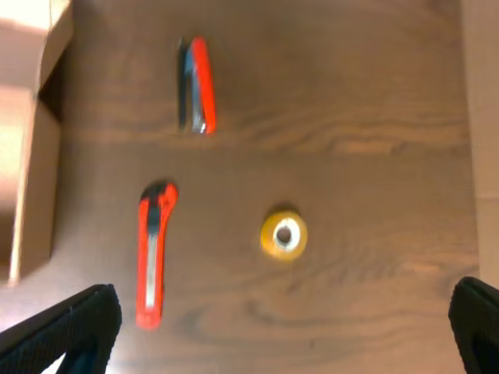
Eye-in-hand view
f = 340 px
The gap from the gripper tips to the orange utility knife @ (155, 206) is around 29.2 centimetres.
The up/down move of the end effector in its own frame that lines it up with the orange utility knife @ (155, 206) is 9.6 centimetres down.
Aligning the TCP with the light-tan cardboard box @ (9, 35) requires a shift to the left.
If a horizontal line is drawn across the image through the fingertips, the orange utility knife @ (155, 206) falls above it.
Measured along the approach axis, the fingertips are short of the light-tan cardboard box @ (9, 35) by 25.8 centimetres.
